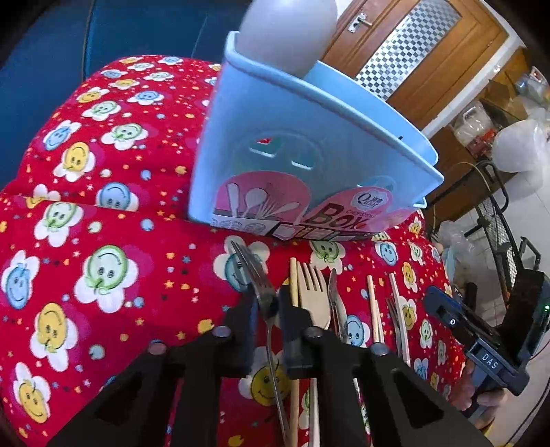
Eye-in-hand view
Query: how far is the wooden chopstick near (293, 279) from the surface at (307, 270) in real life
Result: ~0.5 inches
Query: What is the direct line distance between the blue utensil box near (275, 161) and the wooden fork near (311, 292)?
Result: ~3.5 inches
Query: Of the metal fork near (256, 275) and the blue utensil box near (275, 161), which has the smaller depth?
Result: The blue utensil box
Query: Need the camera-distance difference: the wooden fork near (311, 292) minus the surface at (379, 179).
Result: ~1.3 inches
